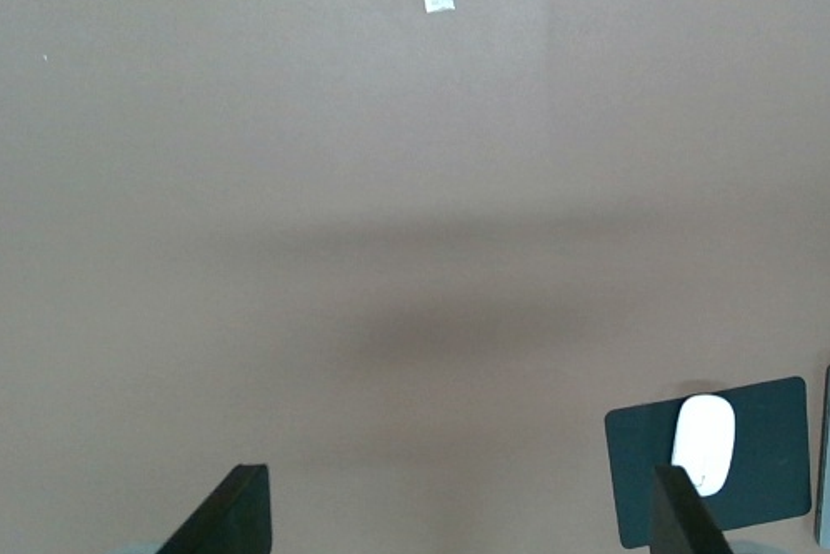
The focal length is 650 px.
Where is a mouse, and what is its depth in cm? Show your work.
Position in the image: (702, 449)
Edges: (674, 439), (733, 449)
Size in pixels = √((733 − 674)² + (449 − 439)²) = 60 px
Real size ≈ 6.1 cm
Distance = focal length × real size ÷ size in pixels = 650 × 6.1 ÷ 60 = 66.1 cm
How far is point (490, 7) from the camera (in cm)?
54.8
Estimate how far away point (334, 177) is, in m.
0.57
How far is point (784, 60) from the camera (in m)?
0.57
